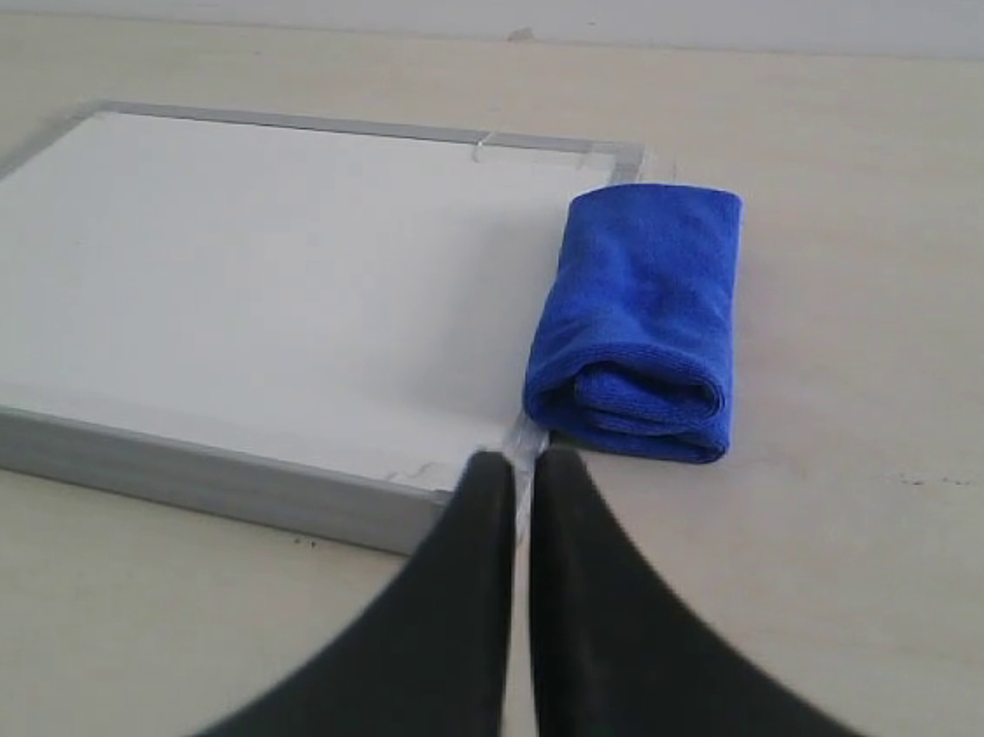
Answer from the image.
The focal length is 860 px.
Input: To pick up the cloth, how wide is it across? In mm, please. Leave out the unit.
Output: 79
